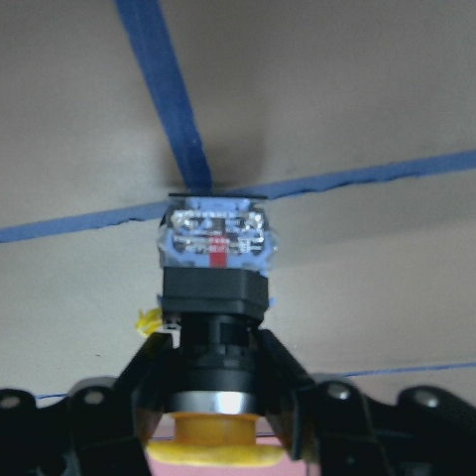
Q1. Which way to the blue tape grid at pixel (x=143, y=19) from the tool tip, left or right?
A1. left

